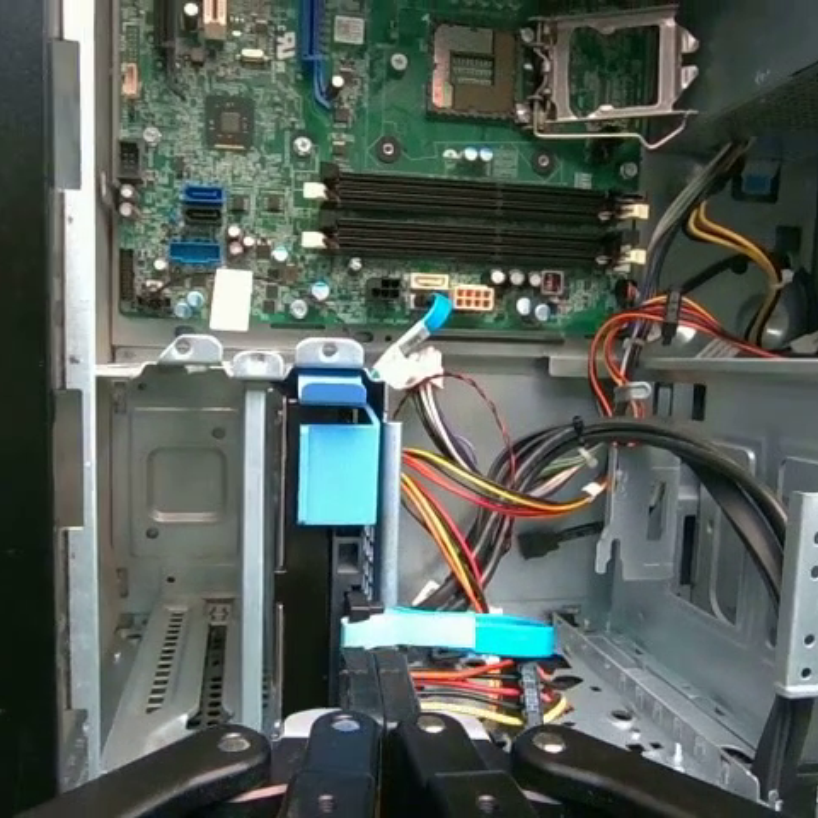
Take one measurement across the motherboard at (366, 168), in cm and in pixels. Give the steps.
True span ~ 24.3 cm
Edge pixels: (118, 168), (638, 168)
Span in pixels = 638 - 118 = 520 px
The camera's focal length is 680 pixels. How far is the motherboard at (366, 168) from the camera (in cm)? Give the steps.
Distance = focal length * true span / span in pixels = 680 * 24.3 / 520 = 31.8 cm
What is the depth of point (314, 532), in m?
0.180
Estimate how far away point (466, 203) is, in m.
0.312
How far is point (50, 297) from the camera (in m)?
0.146
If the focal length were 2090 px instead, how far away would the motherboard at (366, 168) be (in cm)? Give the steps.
Distance = focal length * true span / span in pixels = 2090 * 24.3 / 520 = 97.7 cm
